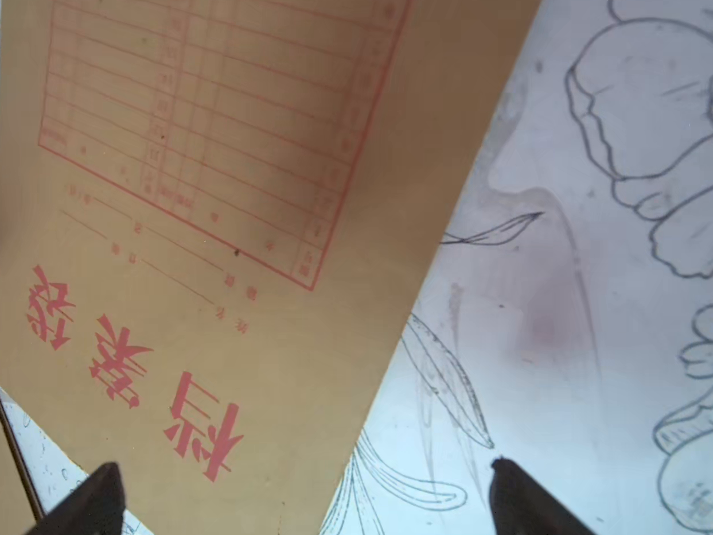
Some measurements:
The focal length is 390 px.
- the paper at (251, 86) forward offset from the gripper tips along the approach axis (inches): 4.0
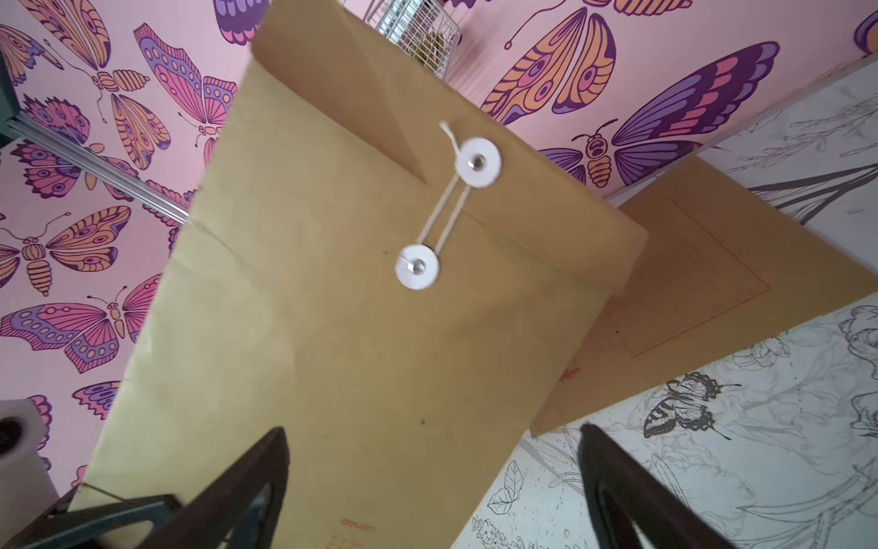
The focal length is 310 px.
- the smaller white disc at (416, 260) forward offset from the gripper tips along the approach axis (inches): 3.5
